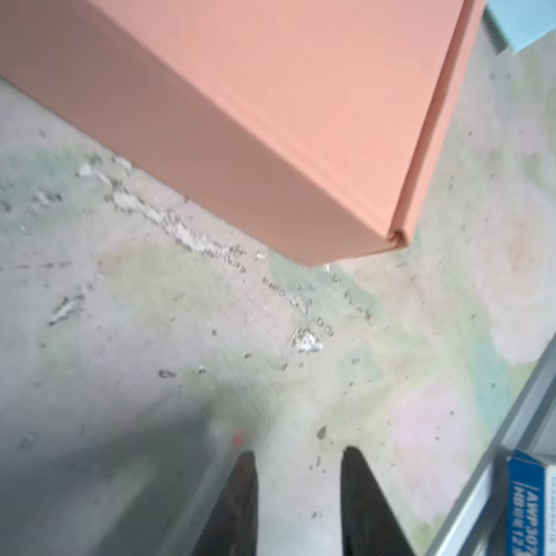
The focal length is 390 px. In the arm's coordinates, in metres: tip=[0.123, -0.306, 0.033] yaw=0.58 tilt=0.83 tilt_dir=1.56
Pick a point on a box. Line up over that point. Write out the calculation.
Box: at (236, 15)
Spot straight below the gripper: (246, 440)
Offset right in the picture ≈ -0.025 m
Offset up in the picture ≈ 0.095 m
Picture right, in the arm's axes = (cos(yaw), sin(yaw)) = (cos(0.58), sin(0.58)) = (0.836, 0.548)
Picture up, in the arm's axes = (-sin(yaw), cos(yaw)) = (-0.548, 0.836)
Move = offset right · picture right + offset up · picture up = -0.025 · (0.836, 0.548) + 0.095 · (-0.548, 0.836) = (-0.073, 0.066) m
New position = tip + move = (0.123, -0.306) + (-0.073, 0.066) = (0.050, -0.240) m
Length of the move = √((-0.073)² + 0.066²) = 0.098 m
Lined up before moving (within 0.02 m)? 0.098 ≥ 0.02, so no
